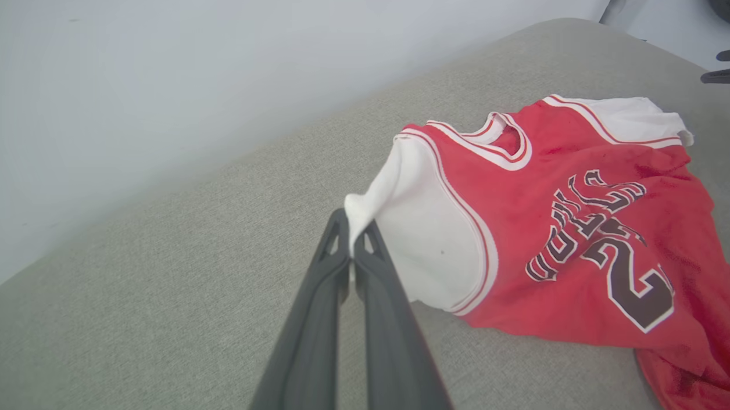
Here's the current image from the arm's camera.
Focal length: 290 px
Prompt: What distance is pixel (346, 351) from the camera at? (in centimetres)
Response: About 22.9 cm

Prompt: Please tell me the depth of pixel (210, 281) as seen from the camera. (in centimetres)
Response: About 27.5 cm

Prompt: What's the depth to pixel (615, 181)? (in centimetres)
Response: About 28.8 cm

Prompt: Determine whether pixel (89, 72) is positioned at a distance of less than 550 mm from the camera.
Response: Yes

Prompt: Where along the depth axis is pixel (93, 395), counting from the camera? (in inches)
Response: About 9.0 in

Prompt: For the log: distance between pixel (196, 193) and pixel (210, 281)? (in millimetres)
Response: About 132 mm

